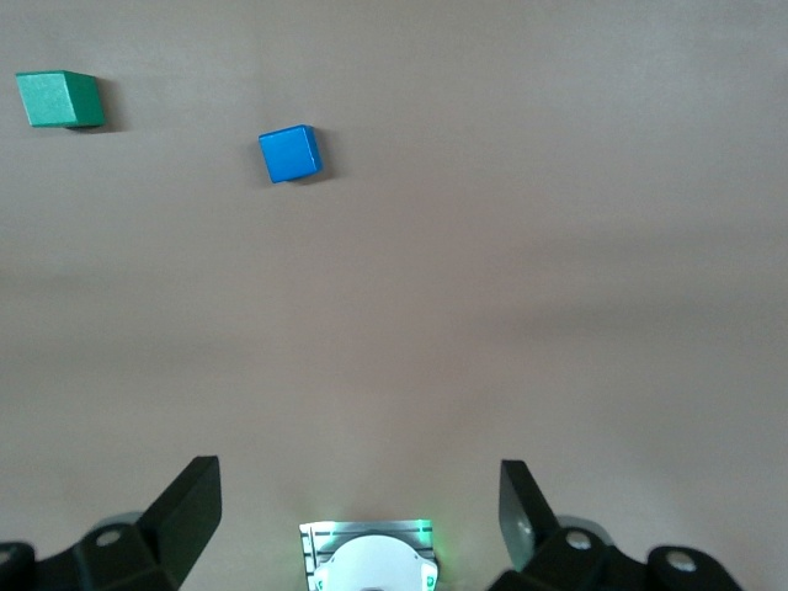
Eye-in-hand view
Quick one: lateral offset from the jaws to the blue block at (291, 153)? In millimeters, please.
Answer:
Maybe 96 mm to the left.
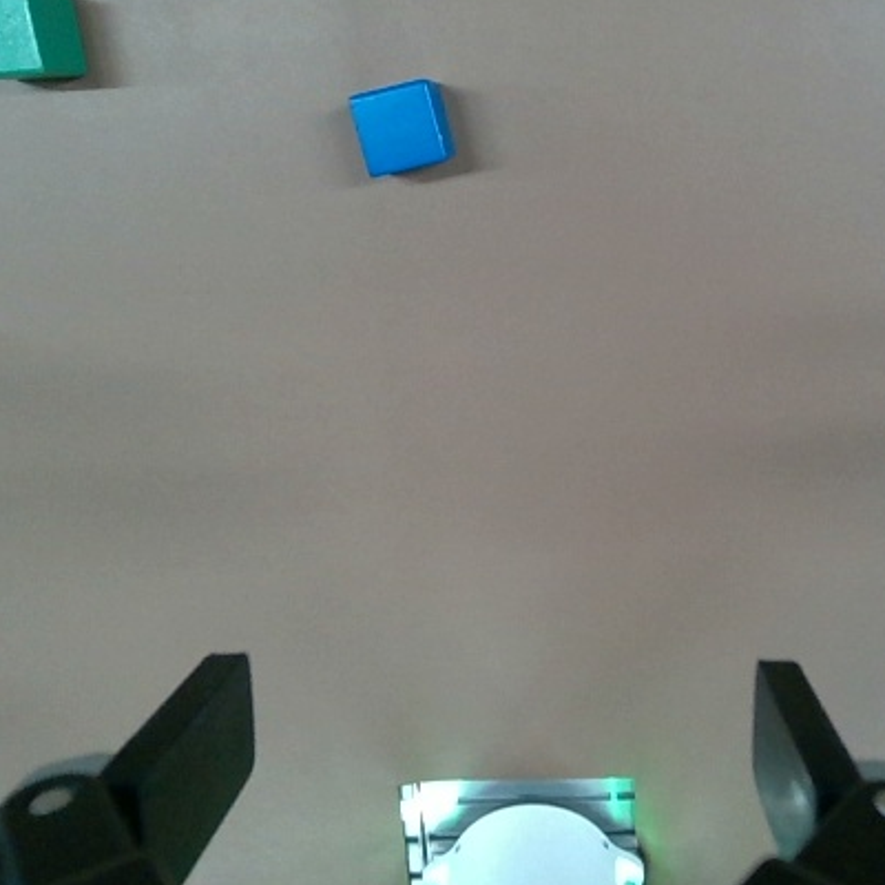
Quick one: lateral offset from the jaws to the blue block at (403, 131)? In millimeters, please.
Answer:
Maybe 87 mm to the left.
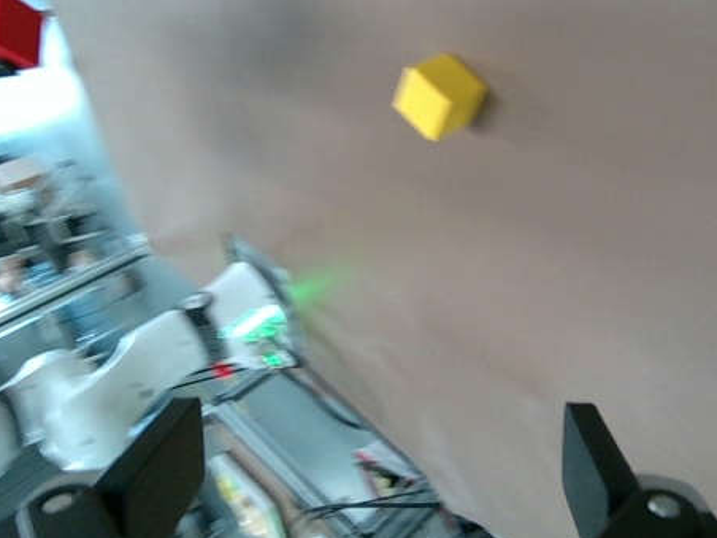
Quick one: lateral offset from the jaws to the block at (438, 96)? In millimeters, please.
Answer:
Maybe 21 mm to the right.
